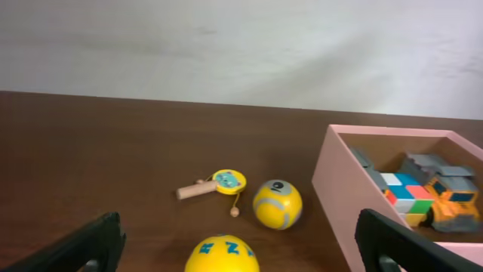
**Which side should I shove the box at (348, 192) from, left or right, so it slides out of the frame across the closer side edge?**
left

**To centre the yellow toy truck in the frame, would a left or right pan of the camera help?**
right

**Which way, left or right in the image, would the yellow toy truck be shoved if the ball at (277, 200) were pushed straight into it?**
right

